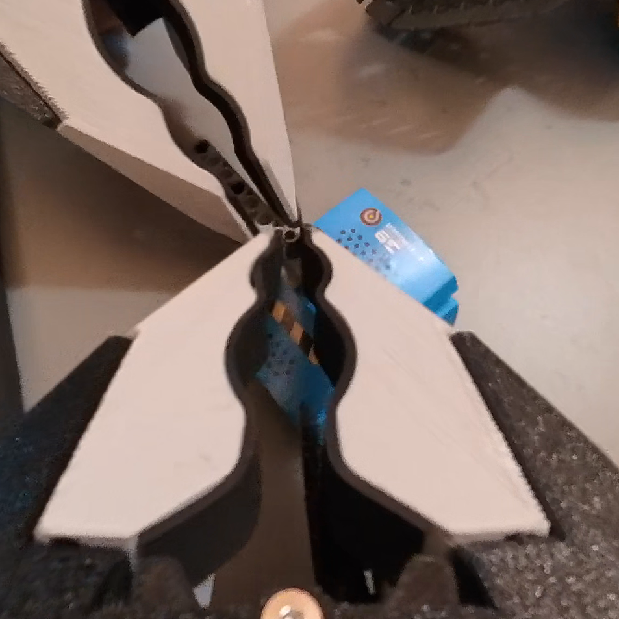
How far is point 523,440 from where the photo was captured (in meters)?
0.077

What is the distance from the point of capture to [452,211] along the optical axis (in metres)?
0.190

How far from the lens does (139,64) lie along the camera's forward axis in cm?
21.2

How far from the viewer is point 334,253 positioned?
0.119 meters

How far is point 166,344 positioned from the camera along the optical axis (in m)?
0.093

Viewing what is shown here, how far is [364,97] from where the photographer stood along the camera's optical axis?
0.208 m

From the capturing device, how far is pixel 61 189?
0.190 m

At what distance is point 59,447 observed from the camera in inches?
2.93

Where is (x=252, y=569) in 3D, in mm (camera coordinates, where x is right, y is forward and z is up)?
(-16, 148, -72)

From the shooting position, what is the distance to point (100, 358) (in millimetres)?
90
